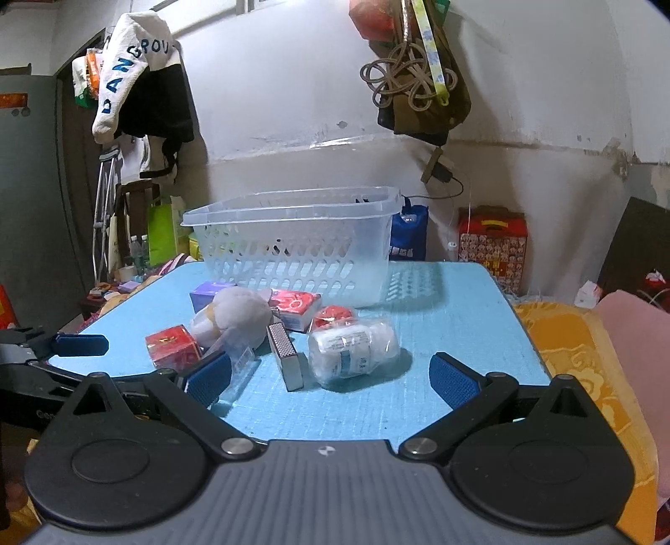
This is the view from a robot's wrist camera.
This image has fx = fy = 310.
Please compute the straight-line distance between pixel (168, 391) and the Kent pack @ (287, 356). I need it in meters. 0.165 m
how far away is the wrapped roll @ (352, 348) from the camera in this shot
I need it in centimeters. 24.1 cm
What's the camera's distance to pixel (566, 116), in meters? 0.781 m
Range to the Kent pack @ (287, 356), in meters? 0.237 m
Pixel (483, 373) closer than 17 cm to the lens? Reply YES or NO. NO
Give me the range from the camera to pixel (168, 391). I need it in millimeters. 75 mm
